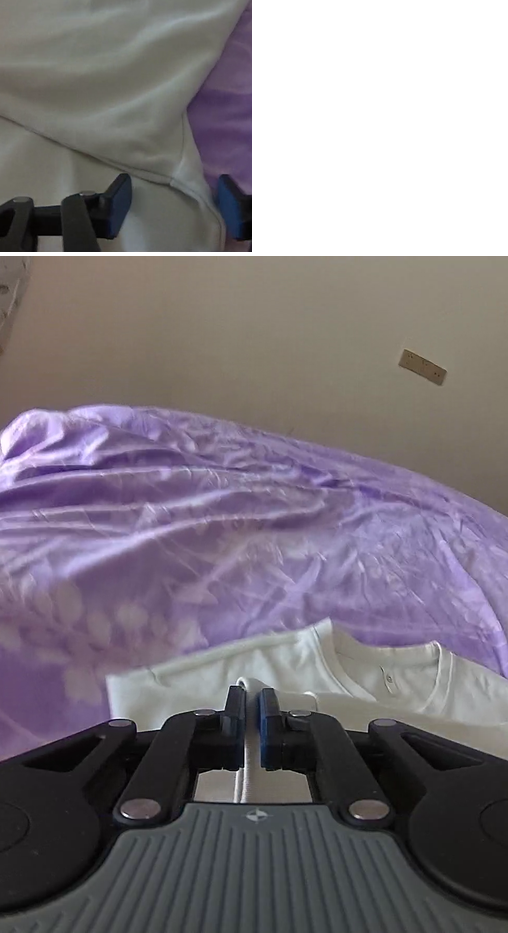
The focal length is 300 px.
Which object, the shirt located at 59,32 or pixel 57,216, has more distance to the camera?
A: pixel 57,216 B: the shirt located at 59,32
B
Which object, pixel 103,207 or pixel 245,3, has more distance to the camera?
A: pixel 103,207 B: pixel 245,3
B
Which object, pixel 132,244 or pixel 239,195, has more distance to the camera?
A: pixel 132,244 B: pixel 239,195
A
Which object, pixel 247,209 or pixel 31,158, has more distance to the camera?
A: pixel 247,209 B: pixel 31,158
B
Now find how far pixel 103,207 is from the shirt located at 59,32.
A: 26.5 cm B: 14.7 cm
B
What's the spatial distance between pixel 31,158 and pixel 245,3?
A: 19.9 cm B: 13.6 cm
A
